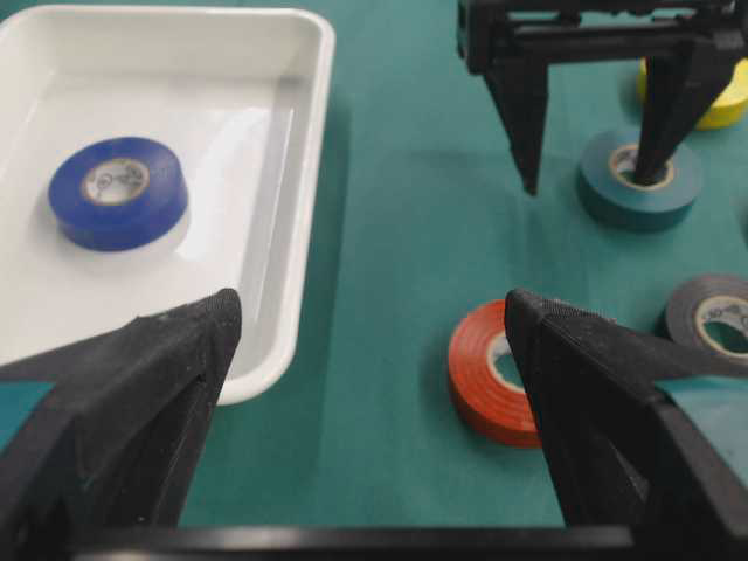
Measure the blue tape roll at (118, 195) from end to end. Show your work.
Physical size ≈ 7.2 cm
Edges: (54, 210), (182, 178)
Size in the image = √((182 − 54)² + (210 − 178)²) = 132 px
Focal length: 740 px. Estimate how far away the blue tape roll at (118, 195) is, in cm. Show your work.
Distance = focal length × physical size ÷ size in the image = 740 × 7.2 ÷ 132 = 40.4 cm
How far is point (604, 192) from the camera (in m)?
0.423
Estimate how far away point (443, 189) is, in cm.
44.9
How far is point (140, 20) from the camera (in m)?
0.492
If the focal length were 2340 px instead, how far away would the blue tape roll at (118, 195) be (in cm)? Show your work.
Distance = focal length × physical size ÷ size in the image = 2340 × 7.2 ÷ 132 = 127.6 cm
